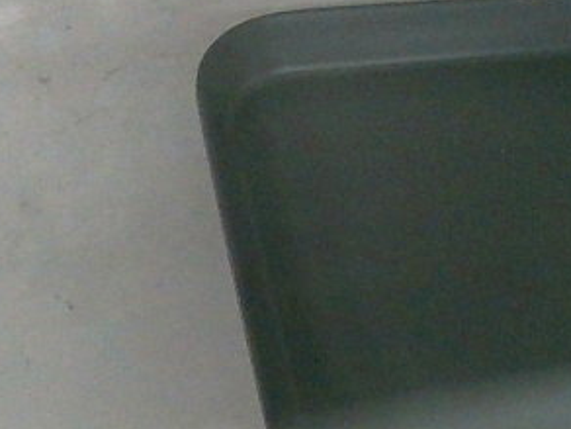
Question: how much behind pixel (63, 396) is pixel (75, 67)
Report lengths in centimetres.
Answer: about 7.5 cm

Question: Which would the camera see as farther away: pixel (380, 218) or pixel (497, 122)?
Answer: pixel (497, 122)

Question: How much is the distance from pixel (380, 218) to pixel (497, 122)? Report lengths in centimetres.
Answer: about 5.5 cm

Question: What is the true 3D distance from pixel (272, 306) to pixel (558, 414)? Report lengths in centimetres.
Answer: about 6.4 cm

